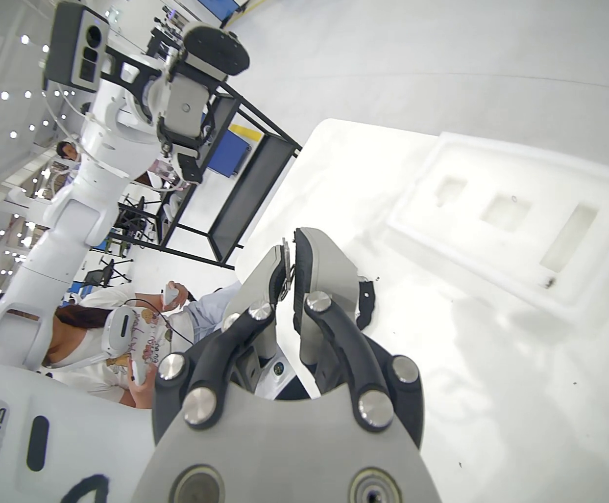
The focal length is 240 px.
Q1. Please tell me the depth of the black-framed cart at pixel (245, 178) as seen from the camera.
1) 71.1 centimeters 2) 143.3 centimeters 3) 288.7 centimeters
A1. 2

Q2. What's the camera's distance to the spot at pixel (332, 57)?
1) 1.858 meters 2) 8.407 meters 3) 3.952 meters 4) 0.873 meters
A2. 1

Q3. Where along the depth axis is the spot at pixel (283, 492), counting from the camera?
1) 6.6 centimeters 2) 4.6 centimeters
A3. 2

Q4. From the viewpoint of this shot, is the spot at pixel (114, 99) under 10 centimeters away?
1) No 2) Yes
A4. 1

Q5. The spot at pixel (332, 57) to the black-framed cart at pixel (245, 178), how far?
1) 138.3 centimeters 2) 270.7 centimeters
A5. 1

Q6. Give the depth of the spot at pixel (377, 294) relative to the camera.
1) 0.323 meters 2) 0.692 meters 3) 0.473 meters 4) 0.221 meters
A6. 3

